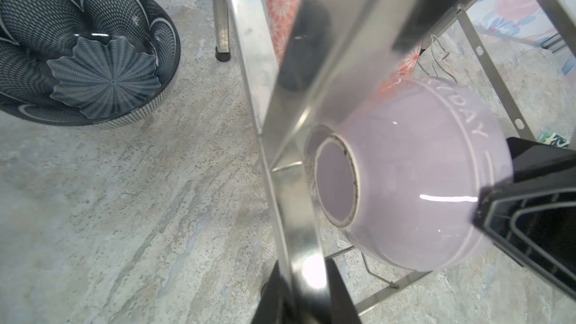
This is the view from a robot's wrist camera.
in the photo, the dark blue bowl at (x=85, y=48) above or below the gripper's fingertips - above
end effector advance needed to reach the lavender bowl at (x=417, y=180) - 1.8 centimetres
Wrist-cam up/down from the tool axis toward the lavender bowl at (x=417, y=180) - up
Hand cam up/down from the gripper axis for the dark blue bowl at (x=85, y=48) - up
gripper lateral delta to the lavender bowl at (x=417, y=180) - 4.9 centimetres to the right
